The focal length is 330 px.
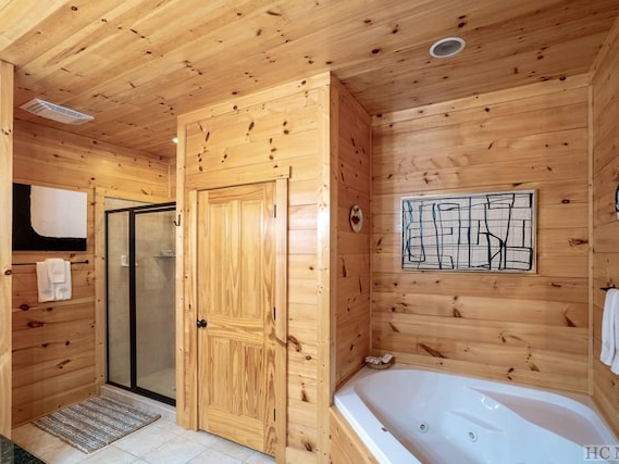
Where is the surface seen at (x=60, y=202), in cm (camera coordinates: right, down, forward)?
(-228, -27, 300)

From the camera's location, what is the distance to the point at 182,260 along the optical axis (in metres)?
2.70

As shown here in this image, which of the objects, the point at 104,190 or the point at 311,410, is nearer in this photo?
the point at 311,410

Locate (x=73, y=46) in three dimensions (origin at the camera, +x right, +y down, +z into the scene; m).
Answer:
(-1.32, -1.04, 1.83)

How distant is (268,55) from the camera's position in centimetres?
194

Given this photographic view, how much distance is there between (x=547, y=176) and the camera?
2.25 metres

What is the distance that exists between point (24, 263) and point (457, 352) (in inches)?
141

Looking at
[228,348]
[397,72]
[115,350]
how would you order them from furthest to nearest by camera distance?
[115,350] > [228,348] > [397,72]

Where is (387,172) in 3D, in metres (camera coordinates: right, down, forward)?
(0.64, -0.49, 2.72)

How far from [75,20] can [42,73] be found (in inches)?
28.9

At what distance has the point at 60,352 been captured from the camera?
118 inches

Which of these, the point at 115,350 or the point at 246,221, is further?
the point at 115,350

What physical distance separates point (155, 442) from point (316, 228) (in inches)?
80.1

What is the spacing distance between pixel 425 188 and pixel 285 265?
126 centimetres

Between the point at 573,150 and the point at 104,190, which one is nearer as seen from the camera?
the point at 573,150

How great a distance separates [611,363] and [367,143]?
2.00 m

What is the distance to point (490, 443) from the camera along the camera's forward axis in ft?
6.74

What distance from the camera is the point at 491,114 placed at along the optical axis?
240 centimetres

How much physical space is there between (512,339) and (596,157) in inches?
50.9

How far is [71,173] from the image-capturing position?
10.2ft

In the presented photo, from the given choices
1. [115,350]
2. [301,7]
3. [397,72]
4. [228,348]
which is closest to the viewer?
[301,7]

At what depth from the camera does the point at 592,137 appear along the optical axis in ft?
6.94

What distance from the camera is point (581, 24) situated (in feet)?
5.47
